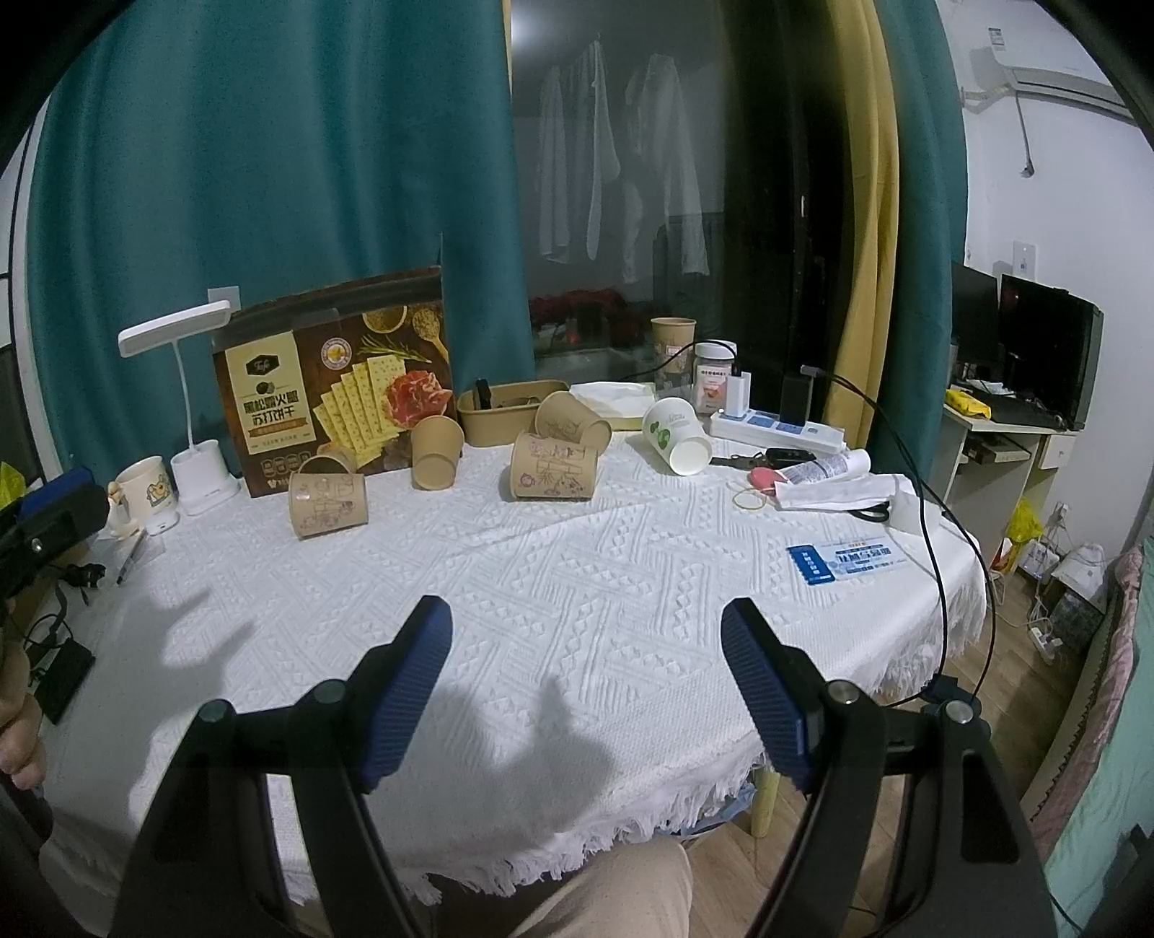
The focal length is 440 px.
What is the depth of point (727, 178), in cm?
103.1
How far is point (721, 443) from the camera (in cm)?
58.8
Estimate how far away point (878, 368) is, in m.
0.834
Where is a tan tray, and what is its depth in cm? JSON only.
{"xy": [487, 428], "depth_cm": 60.2}
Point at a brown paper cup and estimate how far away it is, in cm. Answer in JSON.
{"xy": [562, 418], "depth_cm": 55.7}
